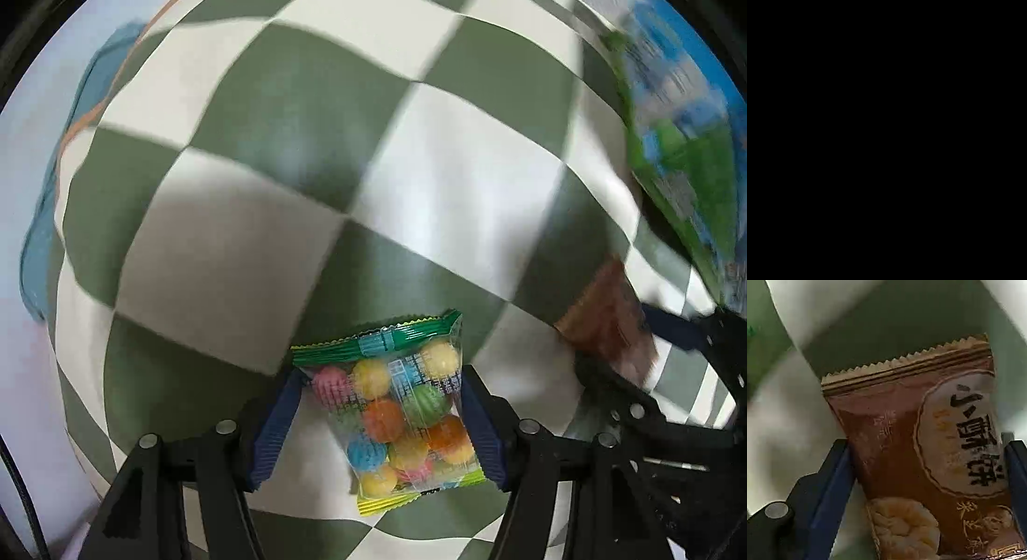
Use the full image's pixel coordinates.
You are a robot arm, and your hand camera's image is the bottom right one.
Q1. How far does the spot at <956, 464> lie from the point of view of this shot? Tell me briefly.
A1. I'd say 4.5 in.

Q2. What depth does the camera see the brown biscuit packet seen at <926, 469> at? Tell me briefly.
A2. Estimated at 4.6 in.

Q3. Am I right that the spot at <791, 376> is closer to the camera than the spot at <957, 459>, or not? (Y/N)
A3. N

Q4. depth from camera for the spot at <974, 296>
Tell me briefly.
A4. Looks like 4.6 in.

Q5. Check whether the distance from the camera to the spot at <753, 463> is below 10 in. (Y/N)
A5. Y

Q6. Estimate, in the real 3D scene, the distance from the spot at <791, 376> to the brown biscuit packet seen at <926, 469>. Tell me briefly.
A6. Looks like 2.8 in.

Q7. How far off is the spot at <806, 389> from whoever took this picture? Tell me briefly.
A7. Maybe 5.5 in.

